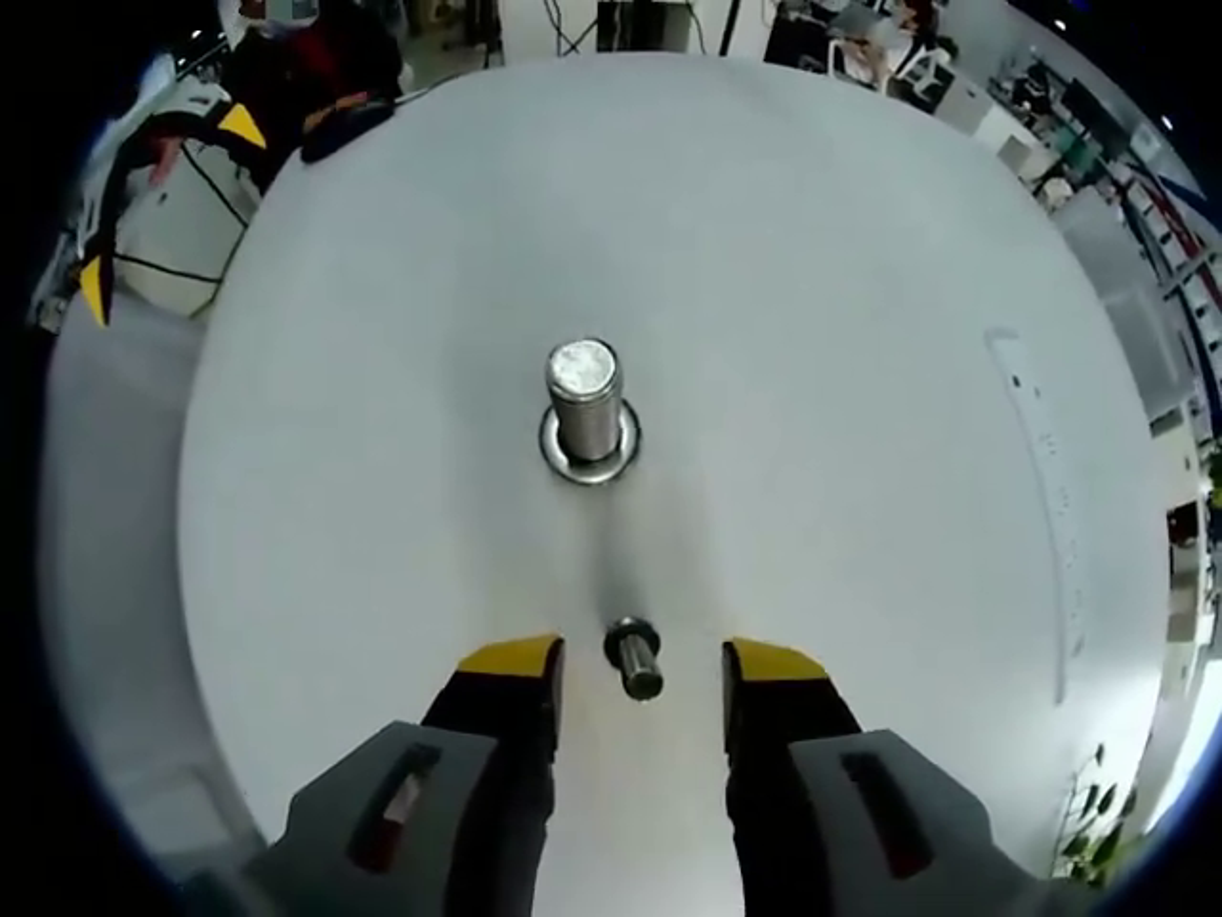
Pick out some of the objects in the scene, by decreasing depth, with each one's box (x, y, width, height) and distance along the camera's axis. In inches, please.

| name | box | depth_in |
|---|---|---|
| silver metal bolt | [619, 634, 44, 67] | 4.5 |
| silver metal bolt | [546, 338, 76, 126] | 3.7 |

